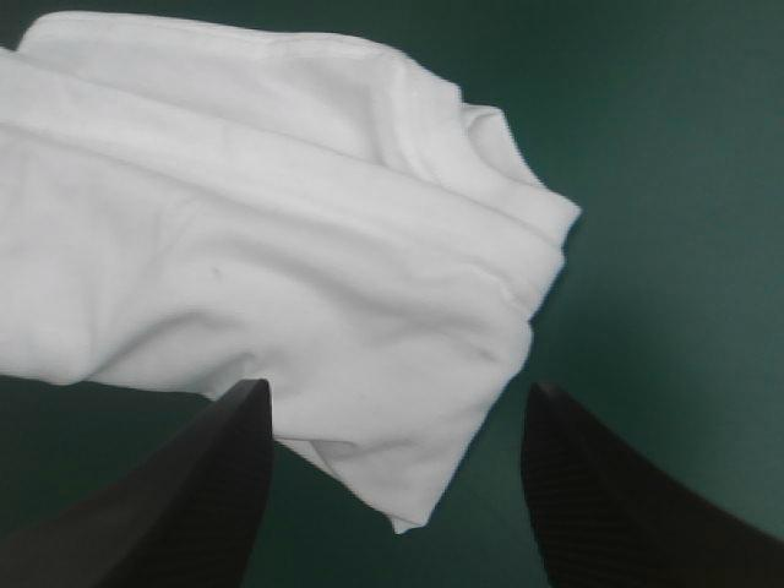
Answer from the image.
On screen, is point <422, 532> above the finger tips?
no
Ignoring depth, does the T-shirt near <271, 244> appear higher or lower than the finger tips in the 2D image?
higher
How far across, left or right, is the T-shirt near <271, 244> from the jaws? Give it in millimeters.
50 left
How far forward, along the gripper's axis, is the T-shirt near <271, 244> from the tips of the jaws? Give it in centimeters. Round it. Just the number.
13
